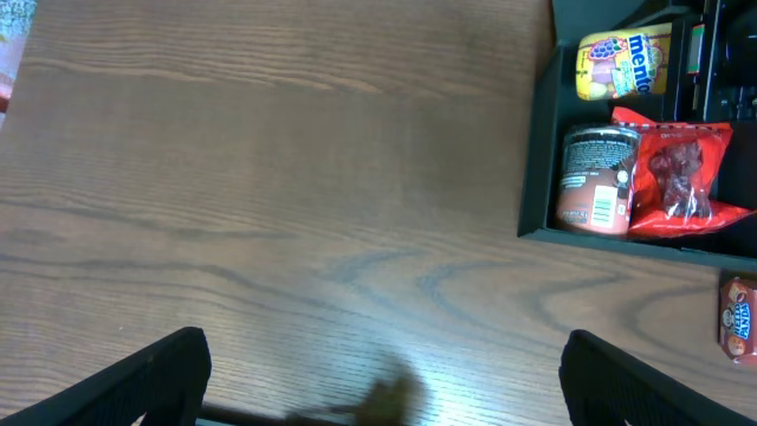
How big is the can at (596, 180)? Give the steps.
Real size ≈ 9.9 cm
Opposite edges: (590, 231), (604, 125)
Apparent size = √((604 − 590)² + (231 − 125)²) = 107 px
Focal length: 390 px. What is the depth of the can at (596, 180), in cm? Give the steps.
Distance from the camera = focal length × real size ÷ apparent size = 390 × 9.9 ÷ 107 = 36.1 cm
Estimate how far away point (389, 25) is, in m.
0.471
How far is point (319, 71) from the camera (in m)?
0.472
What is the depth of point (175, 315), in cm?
44.5
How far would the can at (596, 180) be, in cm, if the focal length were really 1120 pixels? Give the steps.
Distance from the camera = focal length × real size ÷ apparent size = 1120 × 9.9 ÷ 107 = 103.6 cm
